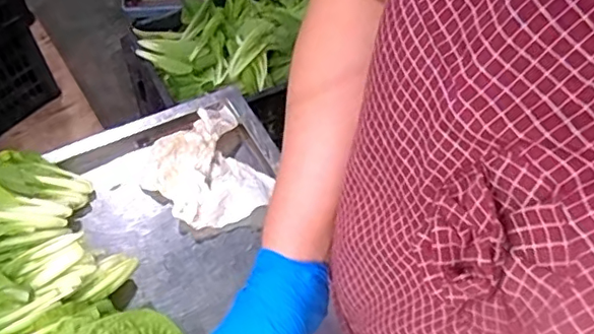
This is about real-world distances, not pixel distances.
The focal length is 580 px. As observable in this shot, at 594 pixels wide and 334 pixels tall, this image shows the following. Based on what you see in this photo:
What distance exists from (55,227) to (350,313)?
33.2cm

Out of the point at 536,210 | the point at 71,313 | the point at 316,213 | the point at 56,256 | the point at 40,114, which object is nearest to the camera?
the point at 536,210

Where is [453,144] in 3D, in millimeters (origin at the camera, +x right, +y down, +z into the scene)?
(69, -9, 272)

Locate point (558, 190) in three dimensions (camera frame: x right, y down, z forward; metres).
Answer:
(0.100, 0.010, 0.240)

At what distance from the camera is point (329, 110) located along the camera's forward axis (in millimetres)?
429

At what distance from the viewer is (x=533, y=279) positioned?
240mm

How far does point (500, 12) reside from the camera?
0.238m

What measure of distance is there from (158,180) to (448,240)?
0.424m

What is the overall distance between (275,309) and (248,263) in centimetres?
19.3

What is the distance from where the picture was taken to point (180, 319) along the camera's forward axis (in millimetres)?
547

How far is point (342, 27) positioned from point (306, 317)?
0.682 ft

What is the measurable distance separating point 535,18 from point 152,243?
0.460 m

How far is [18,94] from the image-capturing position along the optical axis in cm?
144.1

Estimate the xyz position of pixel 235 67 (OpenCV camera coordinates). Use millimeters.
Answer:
(-117, -179, 1058)

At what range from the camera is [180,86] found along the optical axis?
105.6 cm

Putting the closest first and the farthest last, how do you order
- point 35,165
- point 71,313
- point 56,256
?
point 71,313
point 56,256
point 35,165

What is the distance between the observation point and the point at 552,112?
0.234 metres

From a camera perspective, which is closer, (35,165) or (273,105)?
(35,165)

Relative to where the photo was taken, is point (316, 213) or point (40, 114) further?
point (40, 114)

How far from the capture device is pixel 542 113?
0.777ft

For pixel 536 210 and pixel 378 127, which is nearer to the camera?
pixel 536 210

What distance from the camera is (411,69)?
0.284 m

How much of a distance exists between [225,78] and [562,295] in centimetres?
88.6
